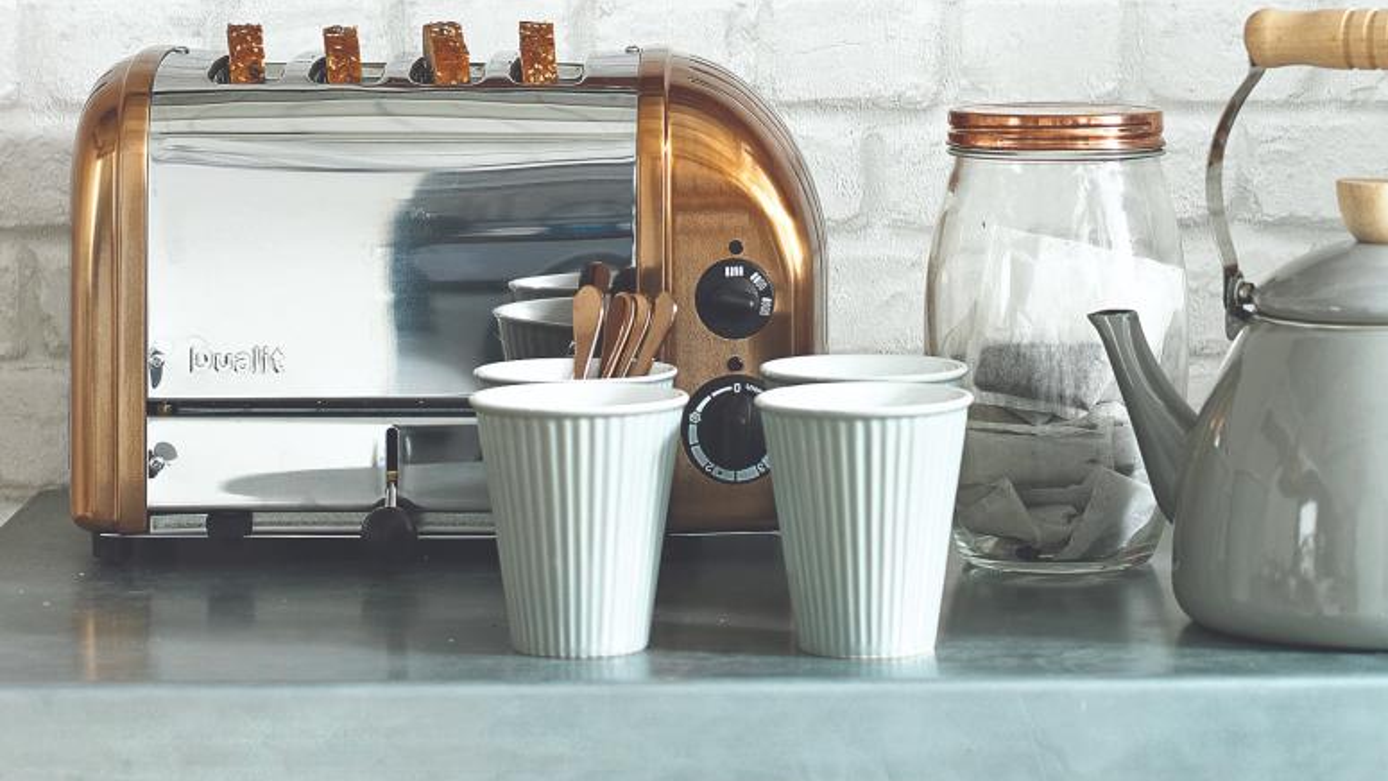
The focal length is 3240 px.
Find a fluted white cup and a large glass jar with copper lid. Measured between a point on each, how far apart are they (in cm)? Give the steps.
Fluted white cup: pixel (579, 509), depth ≈ 131.9 cm
Large glass jar with copper lid: pixel (1037, 332), depth ≈ 145.3 cm
Offset in the image plane ≈ 20.4 cm
Depth offset = 145.3 - 131.9 = 13.4 cm
Distance = sqrt(offset in the image plane^2 + depth offset^2) = sqrt(20.4^2 + 13.4^2) = 24.4 cm
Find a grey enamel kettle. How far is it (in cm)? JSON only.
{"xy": [1372, 409], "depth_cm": 131.4}
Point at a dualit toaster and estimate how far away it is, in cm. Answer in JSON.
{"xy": [400, 273], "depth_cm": 145.9}
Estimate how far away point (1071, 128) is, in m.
1.447
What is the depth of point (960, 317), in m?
1.473
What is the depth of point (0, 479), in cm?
172.7
